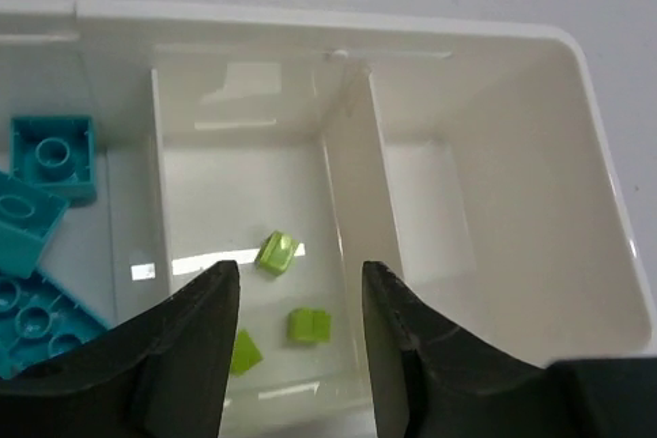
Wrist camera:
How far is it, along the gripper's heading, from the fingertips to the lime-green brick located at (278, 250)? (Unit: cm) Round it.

It's 6 cm.

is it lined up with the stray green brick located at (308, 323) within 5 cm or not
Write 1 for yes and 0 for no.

0

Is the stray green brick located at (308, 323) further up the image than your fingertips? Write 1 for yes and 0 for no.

0.

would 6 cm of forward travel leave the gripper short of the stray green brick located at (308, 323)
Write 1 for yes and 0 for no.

0

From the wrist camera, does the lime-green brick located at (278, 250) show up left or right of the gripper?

I'd say left.

